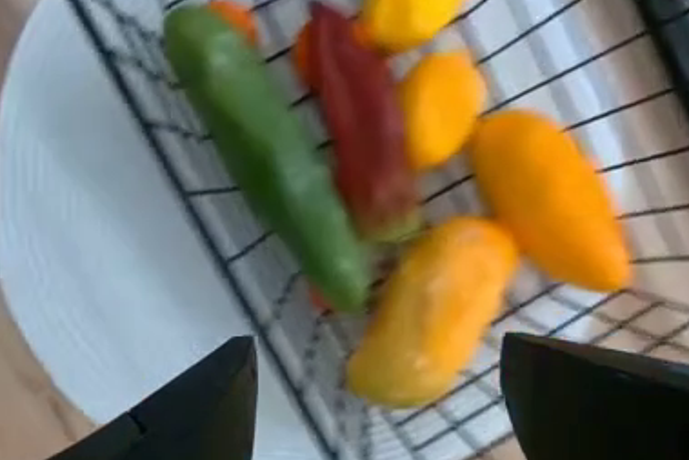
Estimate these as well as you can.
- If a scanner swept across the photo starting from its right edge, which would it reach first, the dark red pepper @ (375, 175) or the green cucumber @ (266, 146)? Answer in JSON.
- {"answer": "the dark red pepper"}
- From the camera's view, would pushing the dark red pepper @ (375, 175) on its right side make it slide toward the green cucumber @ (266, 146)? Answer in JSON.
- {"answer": "yes"}
